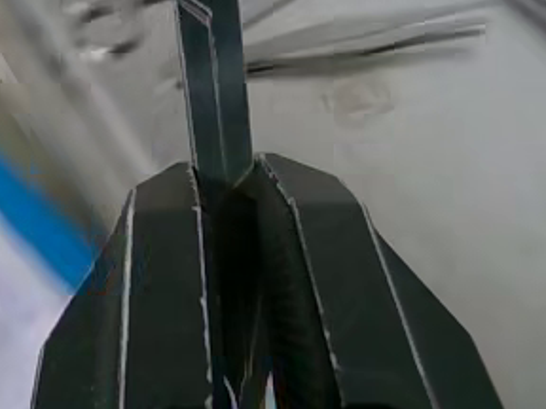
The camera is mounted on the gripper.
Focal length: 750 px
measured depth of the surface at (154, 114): 0.26 metres
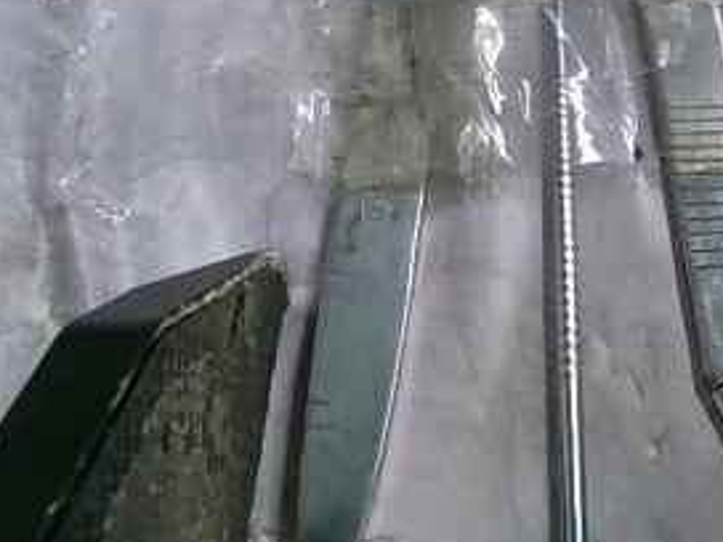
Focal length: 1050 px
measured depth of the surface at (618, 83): 0.12 metres
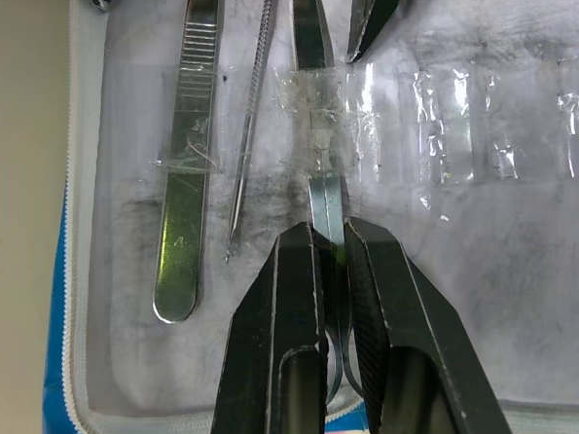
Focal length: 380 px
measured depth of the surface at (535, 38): 0.11 metres
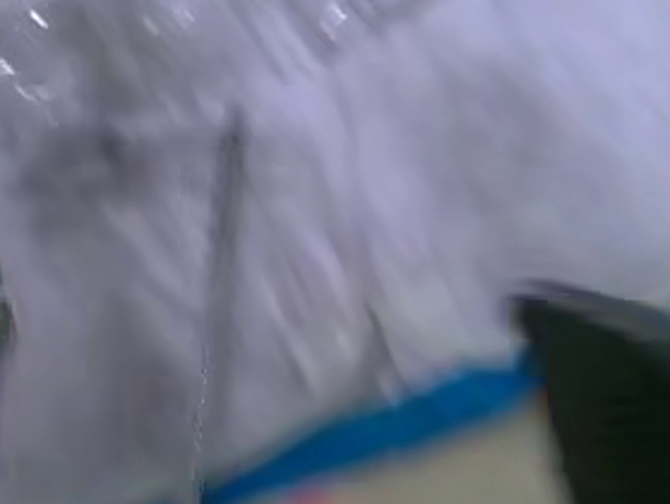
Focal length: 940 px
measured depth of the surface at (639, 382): 0.08 metres
